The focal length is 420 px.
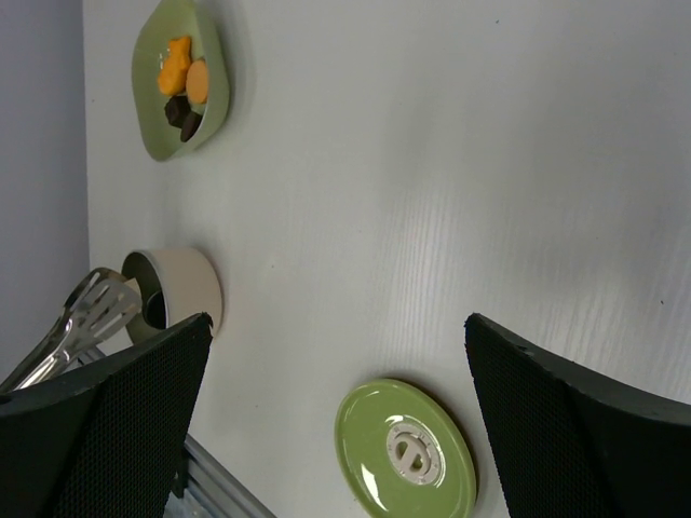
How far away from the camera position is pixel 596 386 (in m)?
0.081

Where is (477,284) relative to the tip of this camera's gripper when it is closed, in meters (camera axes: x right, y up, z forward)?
(0.084, 0.007, 0.107)

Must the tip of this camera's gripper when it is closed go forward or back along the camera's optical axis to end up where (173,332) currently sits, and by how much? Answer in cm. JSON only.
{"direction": "back", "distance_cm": 2.5}

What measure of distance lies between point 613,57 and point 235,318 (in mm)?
367

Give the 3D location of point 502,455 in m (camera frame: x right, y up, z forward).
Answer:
(0.042, -0.051, 0.111)

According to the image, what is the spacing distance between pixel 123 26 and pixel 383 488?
60.7 centimetres

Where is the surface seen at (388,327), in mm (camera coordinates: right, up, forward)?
(31, -46, 304)

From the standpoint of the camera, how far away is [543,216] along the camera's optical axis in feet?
0.746

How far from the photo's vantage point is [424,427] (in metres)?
0.282

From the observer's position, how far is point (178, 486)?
1.766 ft

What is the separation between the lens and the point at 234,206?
0.413m

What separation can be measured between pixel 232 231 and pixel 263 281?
65mm

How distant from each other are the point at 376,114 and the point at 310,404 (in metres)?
0.244

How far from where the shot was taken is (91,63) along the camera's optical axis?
2.016 feet

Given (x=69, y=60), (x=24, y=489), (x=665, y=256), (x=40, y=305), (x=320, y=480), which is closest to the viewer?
(x=24, y=489)

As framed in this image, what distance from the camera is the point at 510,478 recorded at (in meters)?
0.106

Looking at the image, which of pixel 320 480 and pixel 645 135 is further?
pixel 320 480

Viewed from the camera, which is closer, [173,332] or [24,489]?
[24,489]

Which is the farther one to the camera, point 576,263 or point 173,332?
point 576,263

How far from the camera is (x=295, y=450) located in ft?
1.278

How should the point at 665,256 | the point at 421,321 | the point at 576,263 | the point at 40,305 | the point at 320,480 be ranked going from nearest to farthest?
the point at 665,256, the point at 576,263, the point at 421,321, the point at 320,480, the point at 40,305

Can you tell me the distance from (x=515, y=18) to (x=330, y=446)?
332mm

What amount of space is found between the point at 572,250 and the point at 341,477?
0.847ft

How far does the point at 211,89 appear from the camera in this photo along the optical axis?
37.5 centimetres

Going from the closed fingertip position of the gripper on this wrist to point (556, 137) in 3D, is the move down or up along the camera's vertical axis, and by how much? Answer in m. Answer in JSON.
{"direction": "up", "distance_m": 0.086}

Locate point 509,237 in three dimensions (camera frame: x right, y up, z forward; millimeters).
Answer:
(93, 14, 241)

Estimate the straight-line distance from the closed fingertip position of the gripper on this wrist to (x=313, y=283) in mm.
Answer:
203
